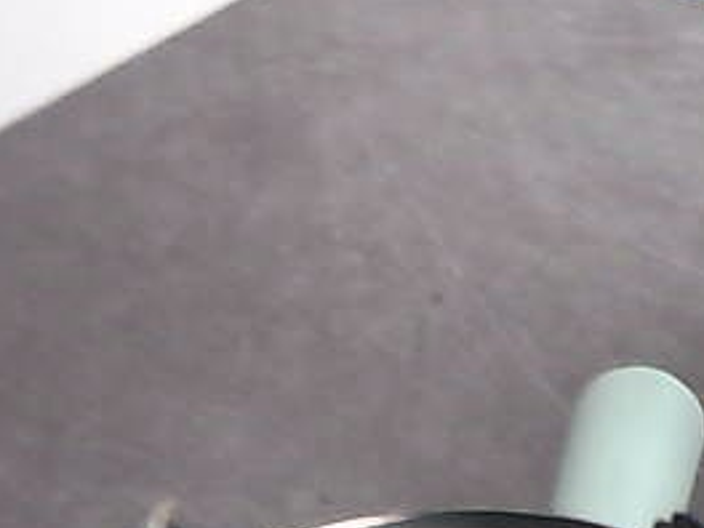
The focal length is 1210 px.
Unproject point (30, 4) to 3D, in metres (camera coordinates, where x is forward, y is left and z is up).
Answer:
(0.670, 0.174, 0.141)

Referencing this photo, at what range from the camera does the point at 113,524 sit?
43.0 cm

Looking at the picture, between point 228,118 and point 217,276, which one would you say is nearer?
point 217,276

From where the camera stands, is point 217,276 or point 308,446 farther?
point 217,276

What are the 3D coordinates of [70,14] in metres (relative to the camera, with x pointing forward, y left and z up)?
(0.695, 0.158, 0.141)

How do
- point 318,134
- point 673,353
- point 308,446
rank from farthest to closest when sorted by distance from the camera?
1. point 318,134
2. point 673,353
3. point 308,446

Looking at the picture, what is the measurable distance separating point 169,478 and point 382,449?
79mm

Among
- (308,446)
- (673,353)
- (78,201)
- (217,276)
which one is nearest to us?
(308,446)

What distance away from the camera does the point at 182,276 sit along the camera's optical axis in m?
0.552

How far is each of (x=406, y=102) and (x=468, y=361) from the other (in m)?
0.231

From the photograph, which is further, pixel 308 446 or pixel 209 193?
pixel 209 193

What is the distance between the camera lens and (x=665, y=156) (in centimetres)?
62.0

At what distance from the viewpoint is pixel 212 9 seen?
79.1 centimetres

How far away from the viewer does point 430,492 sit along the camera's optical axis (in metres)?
0.434

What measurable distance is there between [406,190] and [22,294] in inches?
7.46

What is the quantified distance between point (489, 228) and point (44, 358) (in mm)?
210

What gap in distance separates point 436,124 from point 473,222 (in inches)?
3.95

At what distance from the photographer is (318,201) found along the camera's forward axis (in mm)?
599

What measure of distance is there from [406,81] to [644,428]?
45.2 centimetres

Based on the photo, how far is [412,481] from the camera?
43.9 centimetres

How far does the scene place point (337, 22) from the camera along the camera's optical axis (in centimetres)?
77.7

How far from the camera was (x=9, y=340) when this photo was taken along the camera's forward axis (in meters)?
0.519

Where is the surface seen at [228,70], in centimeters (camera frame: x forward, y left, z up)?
(72.3, 7.3, 11.5)
